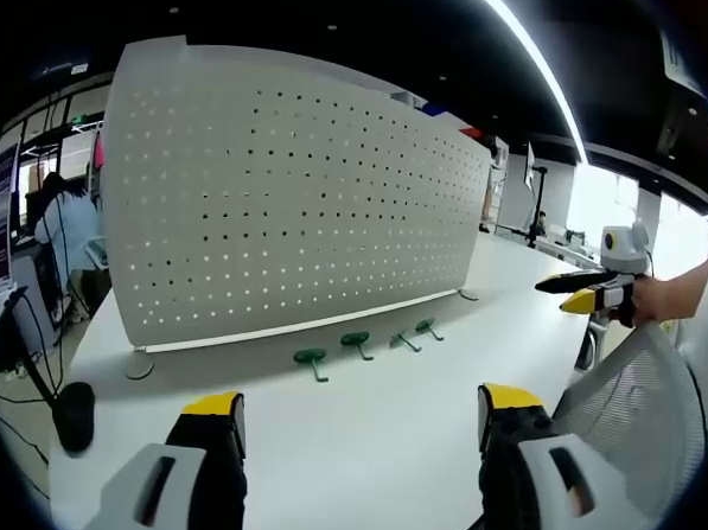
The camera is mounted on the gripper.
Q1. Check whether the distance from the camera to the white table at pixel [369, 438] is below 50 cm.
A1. Yes

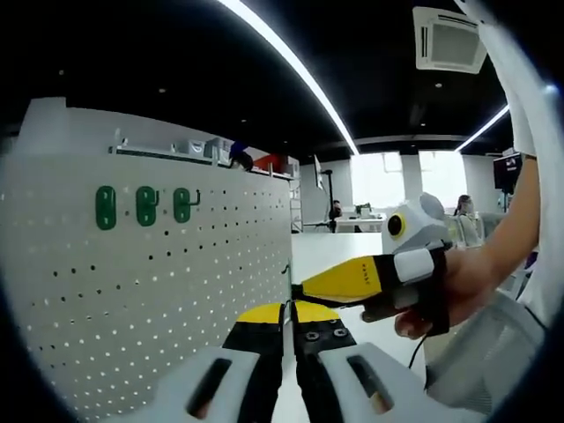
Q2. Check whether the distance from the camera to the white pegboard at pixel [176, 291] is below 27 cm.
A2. Yes

